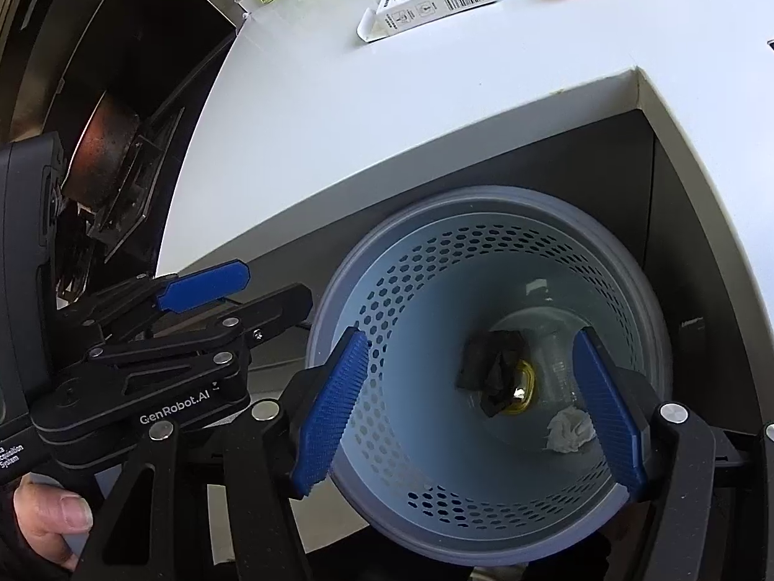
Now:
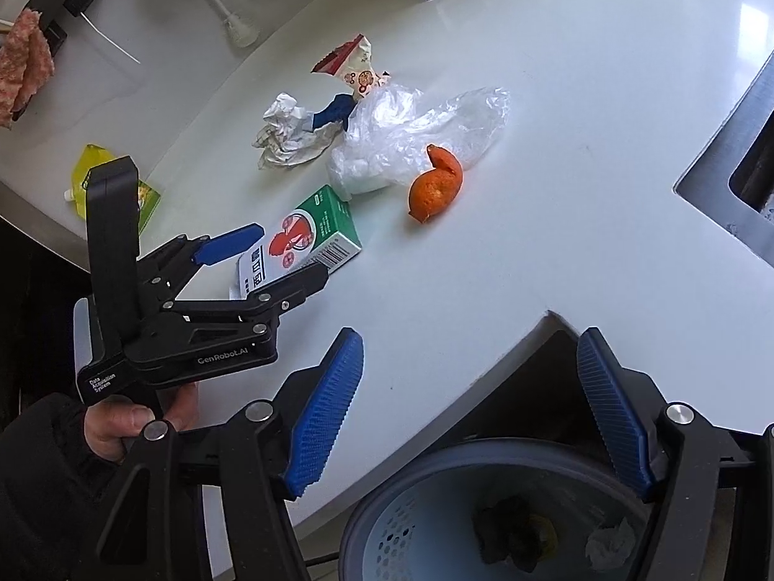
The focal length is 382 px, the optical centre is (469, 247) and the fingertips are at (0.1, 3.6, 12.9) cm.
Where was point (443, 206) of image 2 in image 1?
out of view
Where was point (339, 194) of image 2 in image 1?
out of view
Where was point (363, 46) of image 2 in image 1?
out of view
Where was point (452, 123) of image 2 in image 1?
out of view
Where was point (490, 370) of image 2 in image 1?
[572, 90]
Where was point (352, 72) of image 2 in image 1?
out of view
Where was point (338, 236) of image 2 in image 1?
out of view
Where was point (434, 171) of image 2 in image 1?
out of view
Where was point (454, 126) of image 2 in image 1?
out of view
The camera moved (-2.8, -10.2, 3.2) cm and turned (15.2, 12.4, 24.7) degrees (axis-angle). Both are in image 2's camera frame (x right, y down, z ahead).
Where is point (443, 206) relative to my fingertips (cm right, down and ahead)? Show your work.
In image 1: out of view, so can't triangulate
Estimated depth ~ 22.7 cm
Right of the camera = (x - centre x) * depth / focal length = (443 - 469) * 22.7 / 382 = -1.5 cm
Down from the camera = (y - centre y) * depth / focal length = (206 - 247) * 22.7 / 382 = -2.4 cm
From the fingertips = (right, down, depth) - fingertips = (-1.5, -2.4, 22.7) - (0.1, 3.6, 12.9) = (-1.6, -6.0, 9.8) cm
Between the fingers? no
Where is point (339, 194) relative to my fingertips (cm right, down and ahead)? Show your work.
In image 1: out of view, so can't triangulate
Estimated depth ~ 25.6 cm
Right of the camera ~ -9.2 cm
Down from the camera ~ -3.7 cm
From the fingertips = (right, down, depth) - fingertips = (-9.2, -3.7, 25.6) - (0.1, 3.6, 12.9) = (-9.3, -7.3, 12.7) cm
Between the fingers? no
